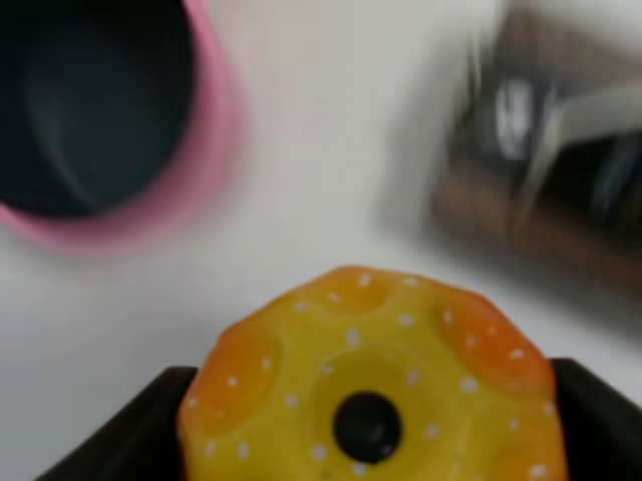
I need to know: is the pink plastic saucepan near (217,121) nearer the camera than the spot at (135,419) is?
no

